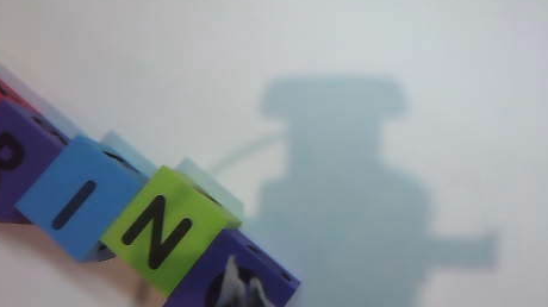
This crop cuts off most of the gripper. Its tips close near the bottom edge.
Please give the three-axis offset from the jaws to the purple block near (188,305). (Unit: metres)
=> Left by 0.048 m, down by 0.161 m and forward by 0.117 m.
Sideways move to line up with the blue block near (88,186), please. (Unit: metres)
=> Left by 0.108 m.
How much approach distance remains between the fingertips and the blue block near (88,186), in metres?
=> 0.162 m.
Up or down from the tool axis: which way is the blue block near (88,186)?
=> Down.
